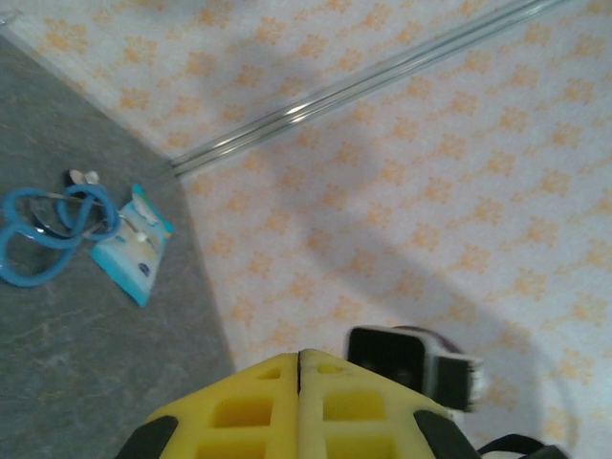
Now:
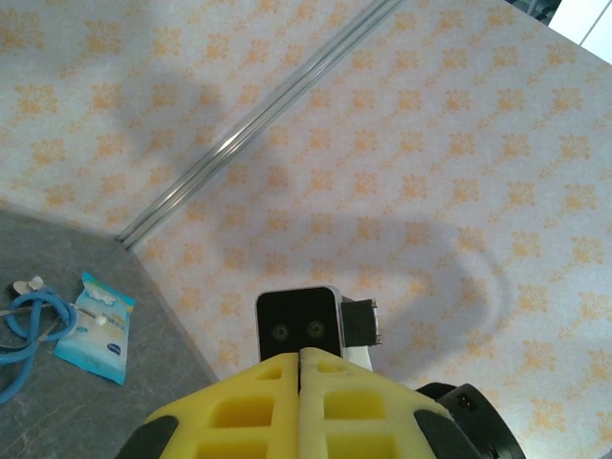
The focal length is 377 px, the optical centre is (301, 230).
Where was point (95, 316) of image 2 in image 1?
[136, 231]
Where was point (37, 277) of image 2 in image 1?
[94, 173]
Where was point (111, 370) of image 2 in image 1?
[136, 290]
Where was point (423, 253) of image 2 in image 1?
[473, 281]
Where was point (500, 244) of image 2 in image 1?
[560, 299]
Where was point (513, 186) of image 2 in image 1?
[596, 245]
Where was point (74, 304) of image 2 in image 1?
[119, 212]
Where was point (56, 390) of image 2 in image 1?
[83, 291]
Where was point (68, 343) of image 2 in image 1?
[104, 248]
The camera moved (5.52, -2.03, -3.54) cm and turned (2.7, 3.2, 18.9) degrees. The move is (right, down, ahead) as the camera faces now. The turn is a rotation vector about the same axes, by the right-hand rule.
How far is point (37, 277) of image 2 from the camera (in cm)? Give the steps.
Same point in image 1: (94, 173)
Lens distortion: small
Without the rotation = (94, 173) rotated by (-2.7, -3.2, -18.9) degrees = (62, 265)
Disparity in x = 62 − 37 = 25 px
Pixels from centre = 62 − 301 = -239 px
Depth = (focal length × move right − pixels from centre × move ahead) / disparity = (377 × 5.52 − (-239) × (-3.54)) / 25 = (2081.04 − 846.06) / 25 = 1234.98 / 25 = 49.4 cm
